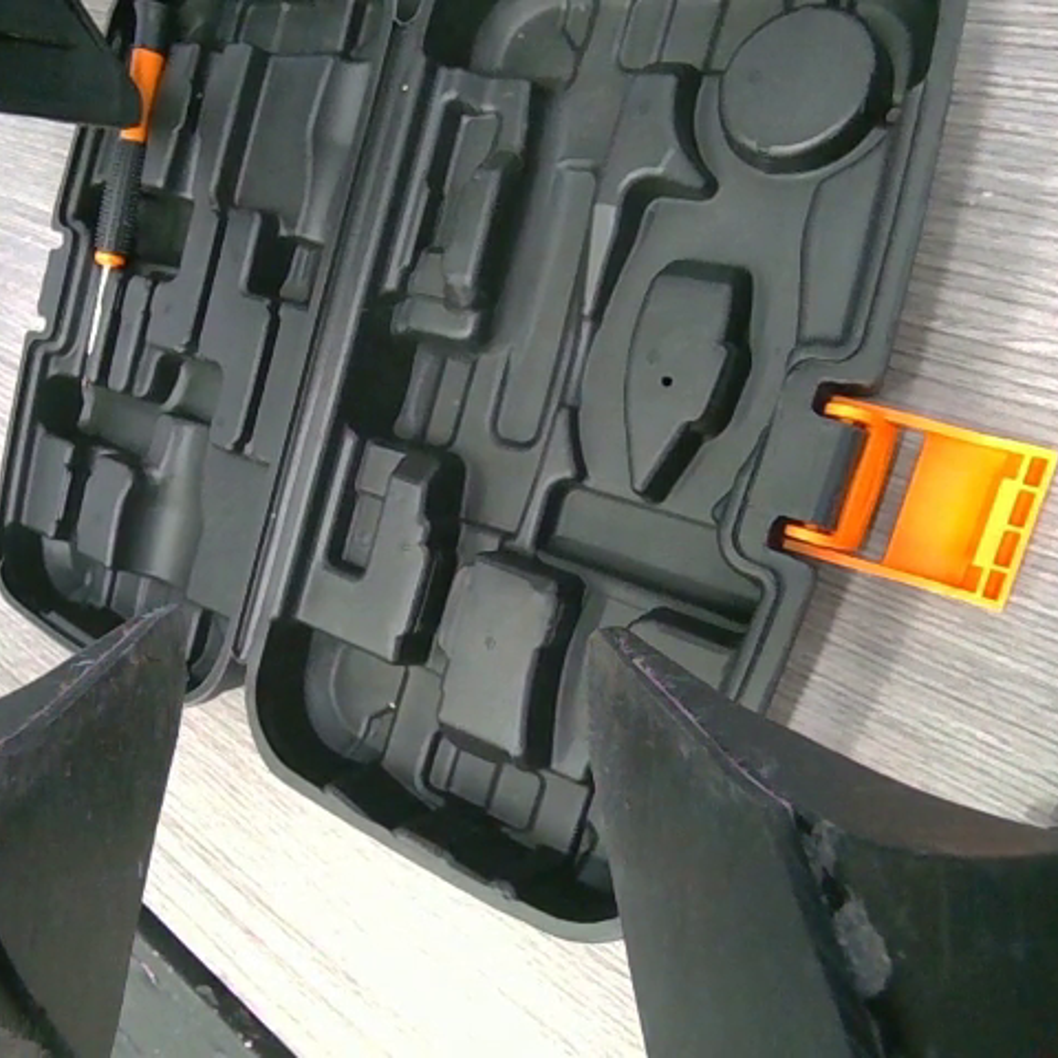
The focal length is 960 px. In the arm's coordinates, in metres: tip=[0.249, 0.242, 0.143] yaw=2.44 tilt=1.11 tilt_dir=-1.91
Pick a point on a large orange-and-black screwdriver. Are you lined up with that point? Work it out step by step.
Large orange-and-black screwdriver: at (117, 258)
Spot straight below the gripper: (672, 641)
Error right in the image: about -0.193 m
Error up in the image: about 0.140 m
Image right, in the arm's axes = (cos(yaw), sin(yaw)) = (cos(2.44), sin(2.44)) = (-0.764, 0.645)
Image up, in the arm's axes = (-sin(yaw), cos(yaw)) = (-0.645, -0.764)
Move = error right * image right + error up * image up = -0.193 * (-0.764, 0.645) + 0.140 * (-0.645, -0.764) = (0.057, -0.231) m
Target = tip + move = (0.249, 0.242) + (0.057, -0.231) = (0.306, 0.011) m
Distance to move = sqrt(0.057^2 + (-0.231)^2) = 0.238 m
Lined up (within 0.02 m)? 0.238 >= 0.02, so no
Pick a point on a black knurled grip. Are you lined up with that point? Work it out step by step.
Black knurled grip: at (124, 153)
Spot straight below the gripper: (672, 641)
Error right in the image: about -0.188 m
Error up in the image: about 0.179 m
Image right, in the arm's axes = (cos(yaw), sin(yaw)) = (cos(2.44), sin(2.44)) = (-0.764, 0.645)
Image up, in the arm's axes = (-sin(yaw), cos(yaw)) = (-0.645, -0.764)
Move = error right * image right + error up * image up = -0.188 * (-0.764, 0.645) + 0.179 * (-0.645, -0.764) = (0.028, -0.258) m
Target = tip + move = (0.249, 0.242) + (0.028, -0.258) = (0.277, -0.016) m
Distance to move = sqrt(0.028^2 + (-0.258)^2) = 0.260 m
Lined up (within 0.02 m)? 0.260 >= 0.02, so no
